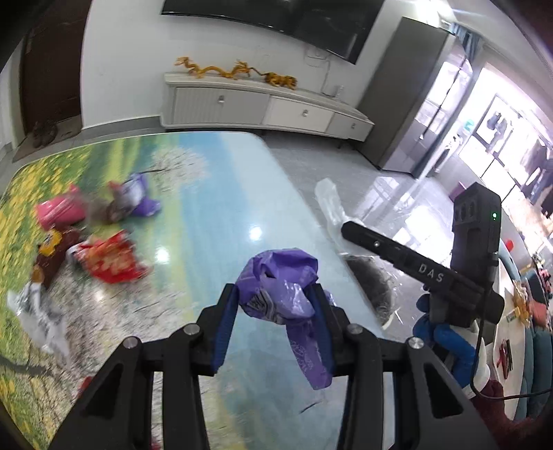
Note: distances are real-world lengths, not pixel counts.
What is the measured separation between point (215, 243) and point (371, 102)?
222.8 cm

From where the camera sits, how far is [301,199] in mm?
336

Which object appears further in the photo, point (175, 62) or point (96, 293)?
point (175, 62)

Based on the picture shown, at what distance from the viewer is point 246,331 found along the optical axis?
185 mm

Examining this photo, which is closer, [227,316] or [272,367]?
[227,316]

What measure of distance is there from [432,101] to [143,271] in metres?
2.326

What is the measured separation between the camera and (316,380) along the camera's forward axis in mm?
106

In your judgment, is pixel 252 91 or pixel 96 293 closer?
pixel 96 293

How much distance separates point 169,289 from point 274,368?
0.125 meters

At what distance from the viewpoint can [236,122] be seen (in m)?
1.196

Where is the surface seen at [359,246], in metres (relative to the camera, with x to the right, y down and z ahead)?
(0.076, 0.012, 0.175)

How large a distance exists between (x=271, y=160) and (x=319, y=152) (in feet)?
4.633

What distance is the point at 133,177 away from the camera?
0.705 ft

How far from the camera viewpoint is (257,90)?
1.070 metres

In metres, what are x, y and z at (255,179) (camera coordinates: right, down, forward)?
(-0.029, -0.087, 0.334)

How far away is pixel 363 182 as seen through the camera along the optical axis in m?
1.550

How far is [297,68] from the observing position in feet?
4.167

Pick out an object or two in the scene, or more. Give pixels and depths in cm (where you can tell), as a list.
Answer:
- table [214,193]: 28.6 cm
- pink wrapper [61,210]
- red snack bag [111,261]: 14.2 cm
- white wrapper [41,318]
- brown wrapper [52,252]
- crumpled purple plastic wrapper [282,291]: 10.5 cm
